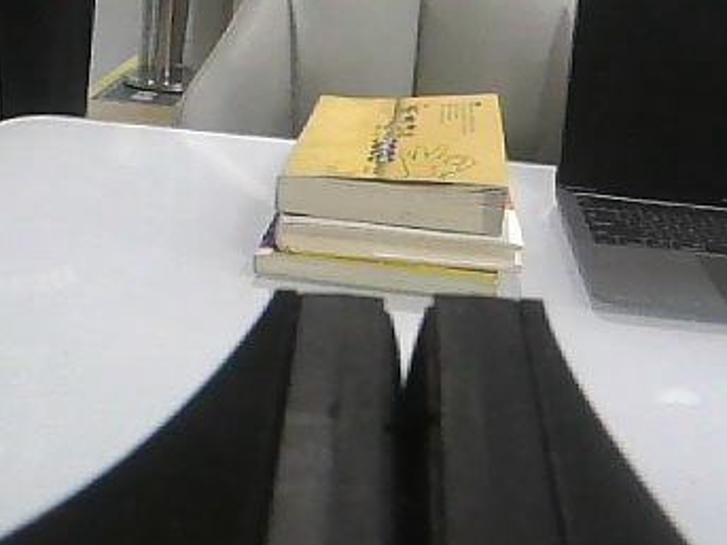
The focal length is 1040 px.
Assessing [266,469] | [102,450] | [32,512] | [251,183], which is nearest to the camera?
[266,469]

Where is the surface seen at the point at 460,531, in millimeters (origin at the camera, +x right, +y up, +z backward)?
(7, -18, -76)

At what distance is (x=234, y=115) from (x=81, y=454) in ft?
1.850

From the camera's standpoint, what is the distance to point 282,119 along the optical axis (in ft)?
3.390

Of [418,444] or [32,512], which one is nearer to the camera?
[418,444]

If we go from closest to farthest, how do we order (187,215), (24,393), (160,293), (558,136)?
(24,393) → (160,293) → (187,215) → (558,136)

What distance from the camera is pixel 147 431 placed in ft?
1.623

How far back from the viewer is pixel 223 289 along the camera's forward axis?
0.639 m

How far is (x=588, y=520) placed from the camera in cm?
7.8

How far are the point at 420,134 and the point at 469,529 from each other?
0.672m

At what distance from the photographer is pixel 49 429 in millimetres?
490

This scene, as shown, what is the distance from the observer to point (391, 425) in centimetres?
9.3

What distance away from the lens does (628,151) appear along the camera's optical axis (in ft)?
2.730

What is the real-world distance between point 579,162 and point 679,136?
8.3cm

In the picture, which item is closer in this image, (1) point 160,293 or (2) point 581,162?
(1) point 160,293

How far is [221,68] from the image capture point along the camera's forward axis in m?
0.979

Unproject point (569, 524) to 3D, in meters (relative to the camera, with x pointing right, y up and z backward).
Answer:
(0.015, -0.018, -0.078)

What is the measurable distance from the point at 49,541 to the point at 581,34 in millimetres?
790

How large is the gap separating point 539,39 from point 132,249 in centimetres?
56.0

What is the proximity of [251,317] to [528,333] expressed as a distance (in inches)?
19.95

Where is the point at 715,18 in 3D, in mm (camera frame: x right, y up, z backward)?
(281, 202, -803)

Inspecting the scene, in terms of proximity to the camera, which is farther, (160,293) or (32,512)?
(160,293)

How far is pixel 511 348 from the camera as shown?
0.104m
